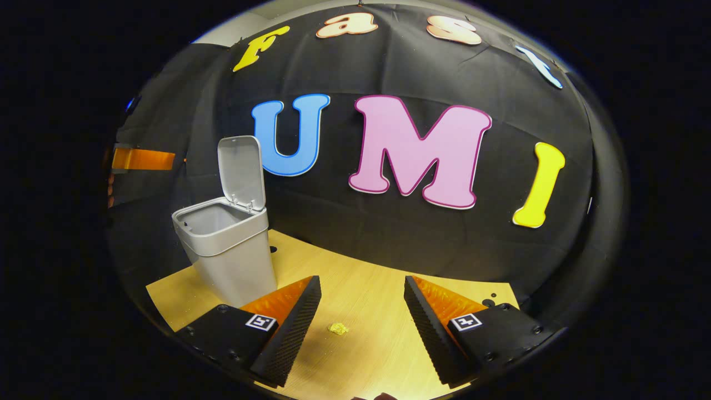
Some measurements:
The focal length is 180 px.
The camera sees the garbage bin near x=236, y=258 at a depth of 309 millimetres.
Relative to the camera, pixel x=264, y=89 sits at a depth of 469 millimetres.
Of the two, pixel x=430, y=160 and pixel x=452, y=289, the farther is pixel x=452, y=289.
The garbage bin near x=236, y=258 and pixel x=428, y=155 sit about 557 millimetres from each other.
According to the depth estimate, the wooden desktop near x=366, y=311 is 428 millimetres from the camera.
